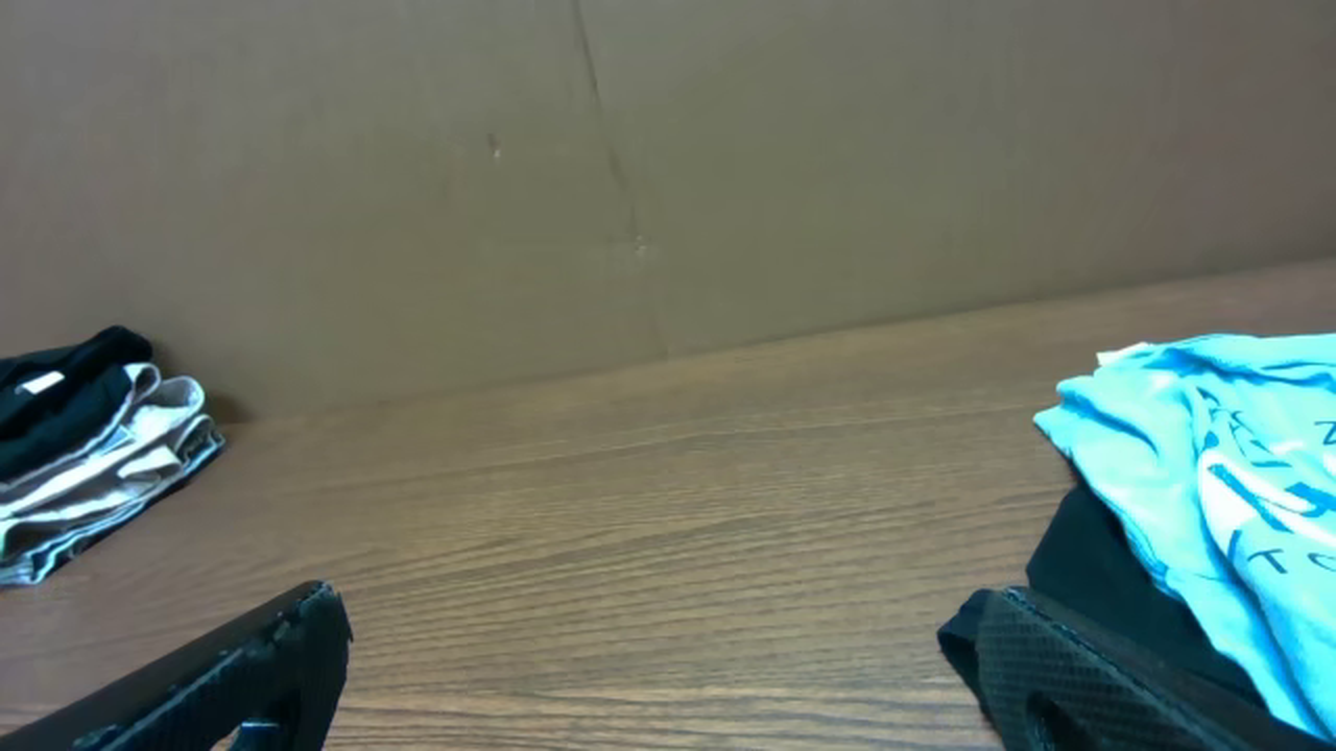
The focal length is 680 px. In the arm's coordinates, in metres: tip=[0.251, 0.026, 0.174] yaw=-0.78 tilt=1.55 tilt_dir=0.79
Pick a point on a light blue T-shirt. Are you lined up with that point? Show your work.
Light blue T-shirt: pixel (1195, 426)
Spot straight below the gripper: below the image
Gap right in the image: about 0.235 m
Gap up in the image: about 0.217 m
Image right, in the arm's axes = (cos(yaw), sin(yaw)) = (cos(-0.78), sin(-0.78)) = (0.711, -0.703)
Image up, in the arm's axes = (-sin(yaw), cos(yaw)) = (0.703, 0.711)
Move = gap right * image right + gap up * image up = 0.235 * (0.711, -0.703) + 0.217 * (0.703, 0.711) = (0.320, -0.011) m
Target = tip + move = (0.251, 0.026) + (0.320, -0.011) = (0.571, 0.015) m
Distance to move = sqrt(0.320^2 + (-0.011)^2) = 0.320 m
Lined up (within 0.02 m)? 0.320 >= 0.02, so no
